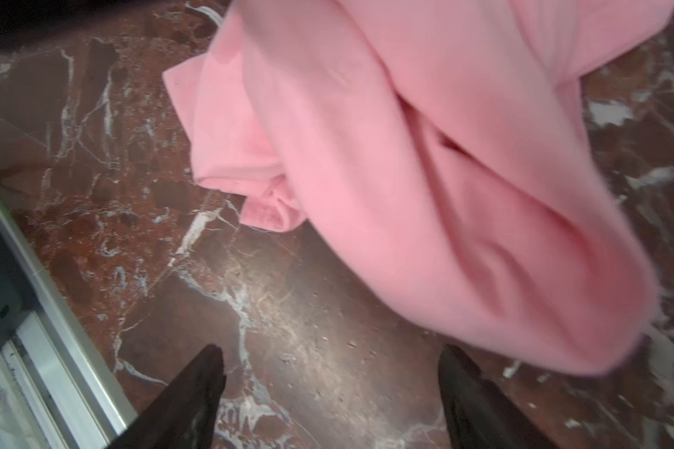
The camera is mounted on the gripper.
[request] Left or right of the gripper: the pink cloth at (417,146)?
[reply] right
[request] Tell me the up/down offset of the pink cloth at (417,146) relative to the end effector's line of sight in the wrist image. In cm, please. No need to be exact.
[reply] 5 up
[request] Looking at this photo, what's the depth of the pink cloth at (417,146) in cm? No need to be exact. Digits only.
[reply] 10
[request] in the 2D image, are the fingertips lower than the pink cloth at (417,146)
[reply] yes
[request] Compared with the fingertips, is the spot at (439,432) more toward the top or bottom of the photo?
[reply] bottom
